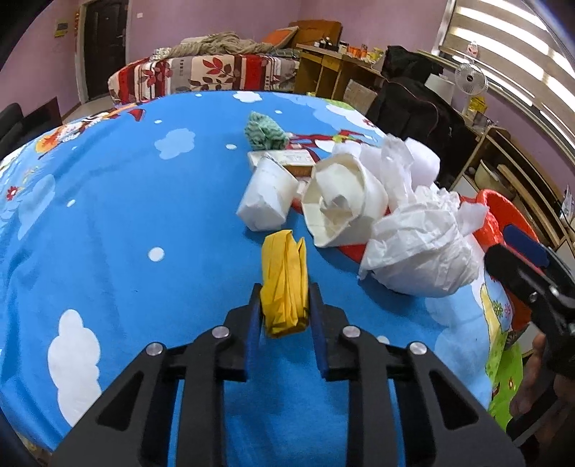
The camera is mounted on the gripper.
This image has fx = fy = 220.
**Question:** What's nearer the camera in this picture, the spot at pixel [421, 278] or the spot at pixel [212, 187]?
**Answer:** The spot at pixel [421, 278].

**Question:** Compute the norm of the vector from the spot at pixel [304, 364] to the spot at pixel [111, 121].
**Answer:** 472 mm.

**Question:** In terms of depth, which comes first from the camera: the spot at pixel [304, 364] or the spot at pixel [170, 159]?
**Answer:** The spot at pixel [304, 364].

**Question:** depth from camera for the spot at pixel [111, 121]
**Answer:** 274 mm.

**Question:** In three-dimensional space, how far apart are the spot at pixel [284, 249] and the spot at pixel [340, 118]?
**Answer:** 378 mm.

